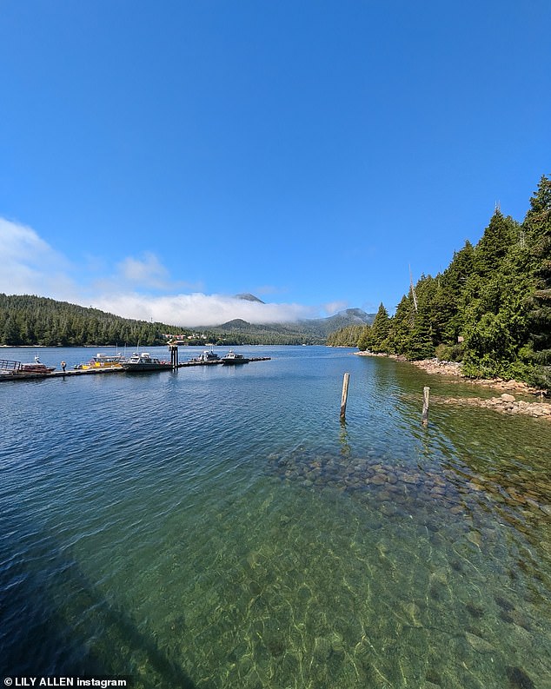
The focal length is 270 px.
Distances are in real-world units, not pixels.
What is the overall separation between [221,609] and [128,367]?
182ft

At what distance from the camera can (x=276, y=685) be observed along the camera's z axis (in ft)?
15.7

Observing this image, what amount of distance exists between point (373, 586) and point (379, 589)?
0.49 ft

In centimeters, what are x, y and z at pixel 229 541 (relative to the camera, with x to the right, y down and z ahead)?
(-142, 601, 834)

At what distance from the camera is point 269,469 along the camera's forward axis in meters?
13.0

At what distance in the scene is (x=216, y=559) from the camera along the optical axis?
763 centimetres

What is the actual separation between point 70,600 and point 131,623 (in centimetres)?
178

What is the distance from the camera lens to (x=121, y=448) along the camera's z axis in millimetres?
15602

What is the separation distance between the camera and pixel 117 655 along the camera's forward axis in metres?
5.26

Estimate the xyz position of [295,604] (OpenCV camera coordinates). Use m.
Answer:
(0.47, 5.95, 6.27)

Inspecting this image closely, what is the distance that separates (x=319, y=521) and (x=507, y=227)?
193 feet

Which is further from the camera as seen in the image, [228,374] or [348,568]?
[228,374]

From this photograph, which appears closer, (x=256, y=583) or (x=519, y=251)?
(x=256, y=583)

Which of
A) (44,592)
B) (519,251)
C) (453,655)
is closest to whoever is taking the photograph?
(453,655)

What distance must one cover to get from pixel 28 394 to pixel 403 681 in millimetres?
40465

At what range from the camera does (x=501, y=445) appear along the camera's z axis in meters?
15.6

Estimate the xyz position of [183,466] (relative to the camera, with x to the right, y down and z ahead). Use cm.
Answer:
(-451, 599, 1348)

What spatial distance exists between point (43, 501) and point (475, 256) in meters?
63.8

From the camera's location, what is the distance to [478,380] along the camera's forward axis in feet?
117

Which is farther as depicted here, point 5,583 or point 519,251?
point 519,251

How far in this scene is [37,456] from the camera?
570 inches

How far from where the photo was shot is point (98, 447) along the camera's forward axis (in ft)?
52.1

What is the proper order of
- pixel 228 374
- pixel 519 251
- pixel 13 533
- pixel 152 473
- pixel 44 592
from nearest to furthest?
pixel 44 592 → pixel 13 533 → pixel 152 473 → pixel 519 251 → pixel 228 374
